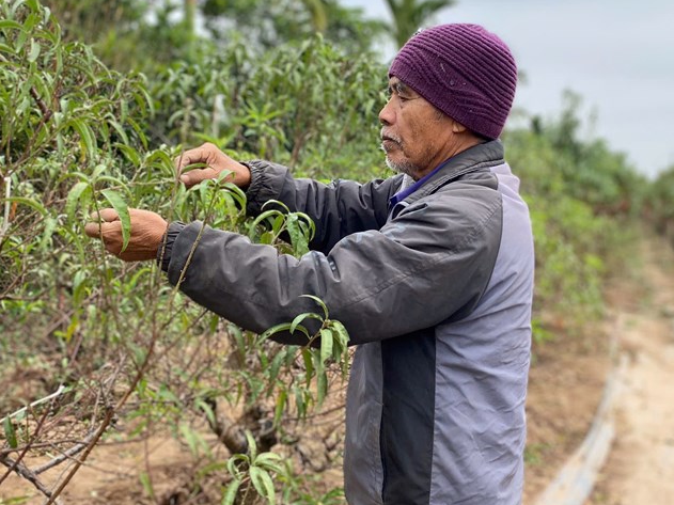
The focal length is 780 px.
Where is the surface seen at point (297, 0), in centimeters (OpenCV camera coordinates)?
(-68, -436, 1319)

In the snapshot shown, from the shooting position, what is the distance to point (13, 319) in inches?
138

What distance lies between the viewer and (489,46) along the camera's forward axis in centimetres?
178

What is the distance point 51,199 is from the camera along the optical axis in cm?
212

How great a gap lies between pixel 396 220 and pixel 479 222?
0.17 meters

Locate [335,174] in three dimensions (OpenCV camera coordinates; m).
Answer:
(0.00, -0.33, 3.27)

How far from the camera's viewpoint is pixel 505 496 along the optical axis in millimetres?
1865

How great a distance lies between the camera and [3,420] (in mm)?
1772

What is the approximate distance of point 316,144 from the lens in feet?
11.4

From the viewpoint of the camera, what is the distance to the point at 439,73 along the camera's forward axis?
178cm

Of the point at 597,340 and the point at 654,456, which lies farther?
the point at 597,340

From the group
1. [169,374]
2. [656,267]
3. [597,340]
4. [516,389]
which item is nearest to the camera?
[516,389]

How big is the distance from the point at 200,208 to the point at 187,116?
1.24m

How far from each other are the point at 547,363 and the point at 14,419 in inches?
301

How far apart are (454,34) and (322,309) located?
0.73m

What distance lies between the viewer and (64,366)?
3.08 metres

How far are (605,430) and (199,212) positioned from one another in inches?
231

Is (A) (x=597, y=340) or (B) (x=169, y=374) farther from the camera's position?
(A) (x=597, y=340)

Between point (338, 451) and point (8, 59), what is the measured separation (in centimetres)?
196

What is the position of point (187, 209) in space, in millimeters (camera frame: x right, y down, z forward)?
(-391, -112, 2020)

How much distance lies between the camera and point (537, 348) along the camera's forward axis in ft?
29.4

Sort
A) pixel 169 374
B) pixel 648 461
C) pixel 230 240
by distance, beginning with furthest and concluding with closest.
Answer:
pixel 648 461 → pixel 169 374 → pixel 230 240
